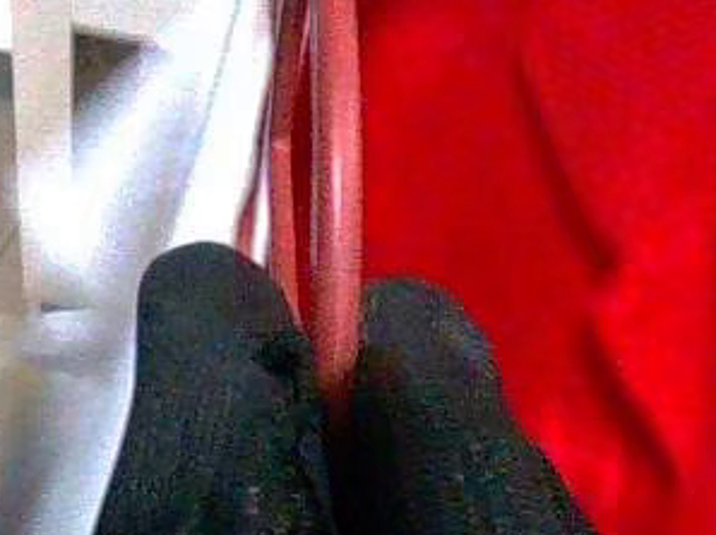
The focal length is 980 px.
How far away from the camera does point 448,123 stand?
24.2 centimetres

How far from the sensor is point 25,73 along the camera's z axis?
34.56 inches

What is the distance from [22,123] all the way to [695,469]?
2.688 feet

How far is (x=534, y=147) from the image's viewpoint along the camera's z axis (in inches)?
8.86

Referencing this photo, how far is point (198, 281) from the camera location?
8.5 cm

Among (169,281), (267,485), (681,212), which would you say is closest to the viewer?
(267,485)

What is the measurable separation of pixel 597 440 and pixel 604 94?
0.278 feet

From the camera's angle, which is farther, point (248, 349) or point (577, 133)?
point (577, 133)

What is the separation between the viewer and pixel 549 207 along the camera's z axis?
0.748ft

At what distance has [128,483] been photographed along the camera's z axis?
2.54 inches

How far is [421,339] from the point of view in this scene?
83 mm

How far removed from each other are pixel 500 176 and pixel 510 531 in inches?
6.99

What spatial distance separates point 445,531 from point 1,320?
1125 millimetres

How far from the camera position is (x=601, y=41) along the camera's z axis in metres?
0.207

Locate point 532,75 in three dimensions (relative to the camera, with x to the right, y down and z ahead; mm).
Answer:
(38, -43, 218)

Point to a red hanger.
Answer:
(330, 58)

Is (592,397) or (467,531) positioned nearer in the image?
(467,531)

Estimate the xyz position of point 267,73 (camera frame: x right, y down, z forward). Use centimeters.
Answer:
(-1.5, -3.1, 15.3)
